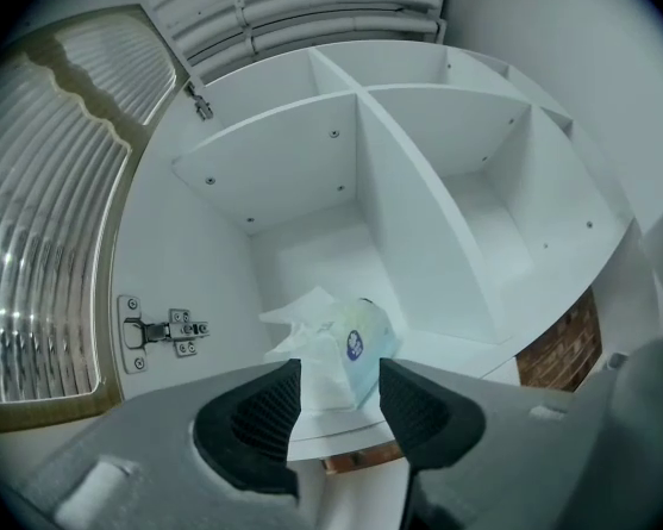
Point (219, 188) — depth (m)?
0.262 metres.

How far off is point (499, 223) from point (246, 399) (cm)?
57.2 centimetres.

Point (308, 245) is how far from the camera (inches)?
15.4 inches.

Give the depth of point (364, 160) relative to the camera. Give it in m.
0.256 metres.

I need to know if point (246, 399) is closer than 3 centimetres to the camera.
Nope.

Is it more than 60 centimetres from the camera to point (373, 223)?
Nope.

